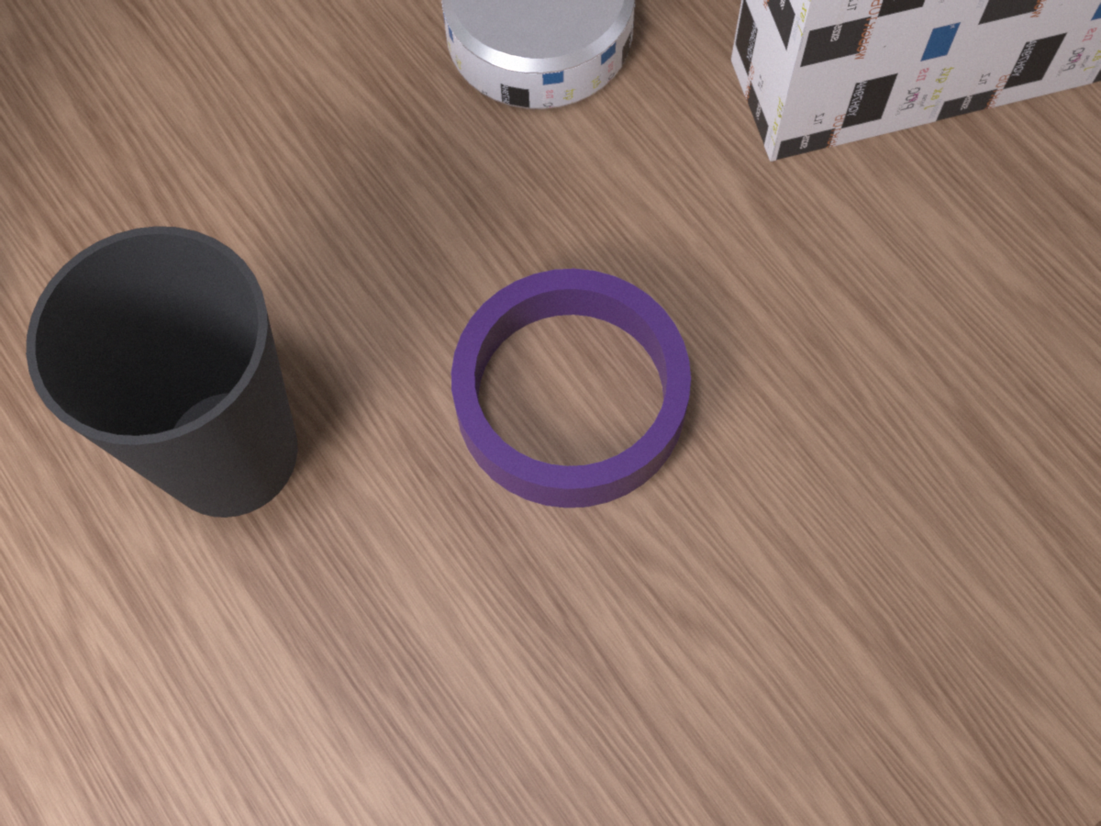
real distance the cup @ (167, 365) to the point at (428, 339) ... 10.7cm.
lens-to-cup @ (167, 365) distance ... 51.9cm.
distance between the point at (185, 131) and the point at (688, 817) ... 36.5cm.
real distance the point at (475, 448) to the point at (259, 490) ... 8.5cm.
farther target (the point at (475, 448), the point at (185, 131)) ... The point at (185, 131).
